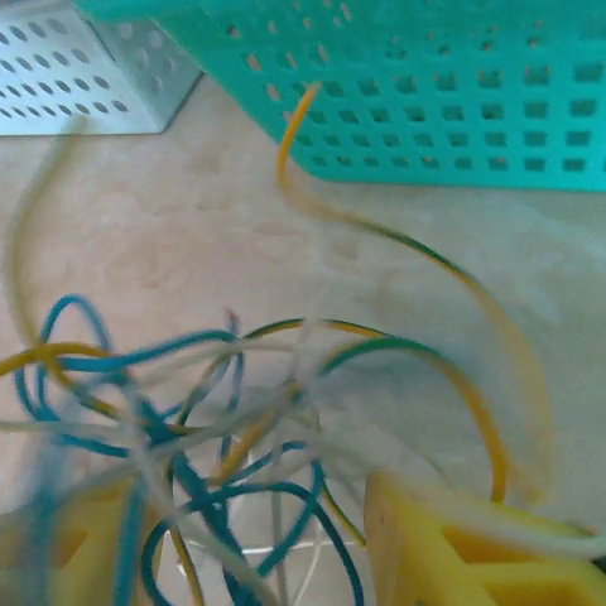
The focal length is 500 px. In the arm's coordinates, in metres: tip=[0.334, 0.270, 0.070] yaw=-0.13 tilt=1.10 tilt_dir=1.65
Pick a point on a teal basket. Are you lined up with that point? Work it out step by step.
Teal basket: at (503, 94)
Where the gripper would land, going straight down: (343, 544)
Offset right in the image ≈ 0.065 m
Offset up in the image ≈ 0.093 m
Image right, in the arm's axes = (cos(yaw), sin(yaw)) = (cos(-0.13), sin(-0.13)) = (0.992, -0.130)
Image up, in the arm's axes = (-sin(yaw), cos(yaw)) = (0.130, 0.992)
Move = offset right * image right + offset up * image up = 0.065 * (0.992, -0.130) + 0.093 * (0.130, 0.992) = (0.077, 0.084) m
New position = tip + move = (0.334, 0.270) + (0.077, 0.084) = (0.411, 0.354) m
Length of the move = sqrt(0.077^2 + 0.084^2) = 0.114 m
Lined up (within 0.02 m)? 0.114 >= 0.02, so no
